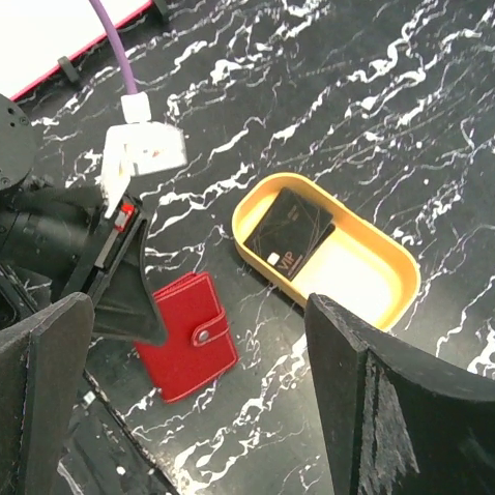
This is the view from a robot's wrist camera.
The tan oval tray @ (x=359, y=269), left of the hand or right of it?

For the tan oval tray @ (x=359, y=269), it's right.

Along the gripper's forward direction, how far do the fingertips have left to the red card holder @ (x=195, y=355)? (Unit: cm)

About 10.1 centimeters.

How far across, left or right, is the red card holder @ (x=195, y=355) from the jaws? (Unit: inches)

Estimate: 0.5 inches left.

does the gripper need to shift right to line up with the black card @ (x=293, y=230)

yes

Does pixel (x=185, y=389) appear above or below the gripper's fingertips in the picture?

In the picture, pixel (x=185, y=389) is below the gripper's fingertips.

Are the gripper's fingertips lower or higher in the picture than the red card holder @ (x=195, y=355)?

In the picture, the gripper's fingertips appear higher than the red card holder @ (x=195, y=355).

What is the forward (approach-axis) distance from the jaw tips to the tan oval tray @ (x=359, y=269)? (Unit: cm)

Approximately 20.1 centimeters.

